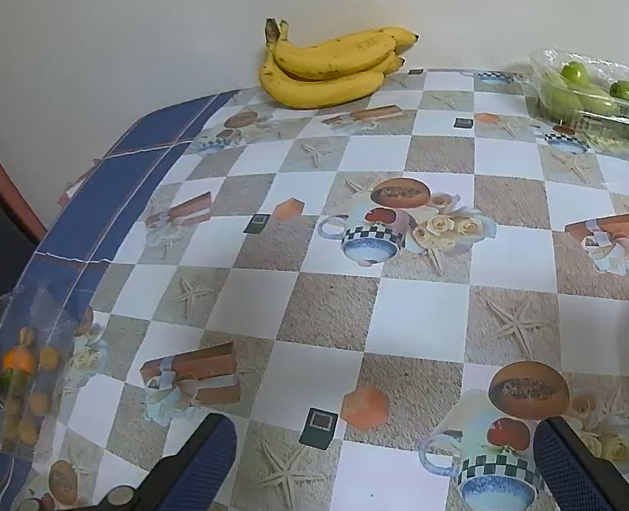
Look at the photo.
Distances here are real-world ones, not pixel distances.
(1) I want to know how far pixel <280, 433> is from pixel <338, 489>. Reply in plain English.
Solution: The straight-line distance between pixel <280, 433> and pixel <338, 489> is 5.4 cm.
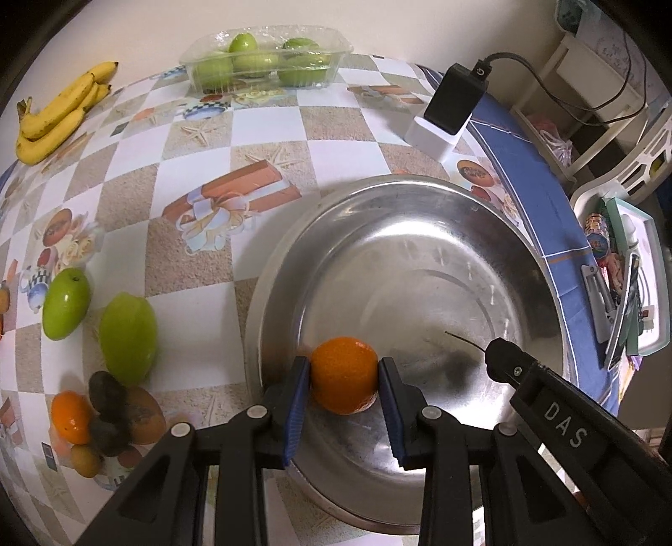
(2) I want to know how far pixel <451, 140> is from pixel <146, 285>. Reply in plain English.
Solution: The straight-line distance between pixel <451, 140> and pixel <146, 285> is 28.4 cm.
